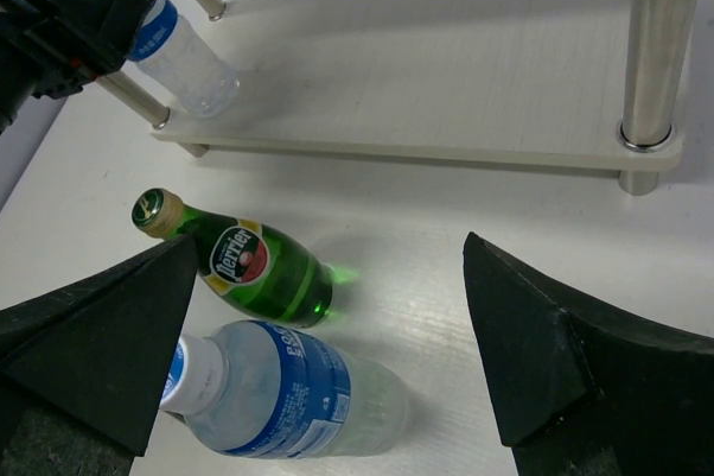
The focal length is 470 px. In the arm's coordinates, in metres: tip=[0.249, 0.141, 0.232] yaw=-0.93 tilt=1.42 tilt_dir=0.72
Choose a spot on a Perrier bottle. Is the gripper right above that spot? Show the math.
Perrier bottle: at (252, 262)
Where the gripper would land: (486, 361)
Offset right in the image ≈ -0.127 m
Offset up in the image ≈ 0.056 m
Image right, in the arm's axes = (cos(yaw), sin(yaw)) = (cos(-0.93), sin(-0.93)) = (0.598, -0.802)
Image up, in the arm's axes = (-sin(yaw), cos(yaw)) = (0.802, 0.598)
Move = offset right × image right + offset up × image up = -0.127 × (0.598, -0.802) + 0.056 × (0.802, 0.598) = (-0.031, 0.135) m
New position = tip + move = (0.249, 0.141) + (-0.031, 0.135) = (0.218, 0.276) m
Distance to move = √((-0.031)² + 0.135²) = 0.139 m
Lined up (within 0.02 m)? 0.139 ≥ 0.02, so no
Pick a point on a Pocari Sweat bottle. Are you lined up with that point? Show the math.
Pocari Sweat bottle: at (170, 51)
Where the gripper would land: (486, 361)
Offset right in the image ≈ -0.209 m
Offset up in the image ≈ 0.253 m
Image right, in the arm's axes = (cos(yaw), sin(yaw)) = (cos(-0.93), sin(-0.93)) = (0.598, -0.802)
Image up, in the arm's axes = (-sin(yaw), cos(yaw)) = (0.802, 0.598)
Move = offset right × image right + offset up × image up = -0.209 × (0.598, -0.802) + 0.253 × (0.802, 0.598) = (0.078, 0.319) m
New position = tip + move = (0.249, 0.141) + (0.078, 0.319) = (0.327, 0.460) m
Distance to move = √(0.078² + 0.319²) = 0.328 m
Lined up (within 0.02 m)? 0.328 ≥ 0.02, so no
